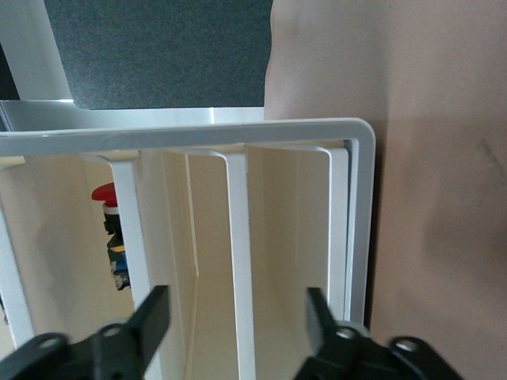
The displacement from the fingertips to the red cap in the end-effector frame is 9.4 cm to the left, 5.8 cm up and 5.1 cm forward.
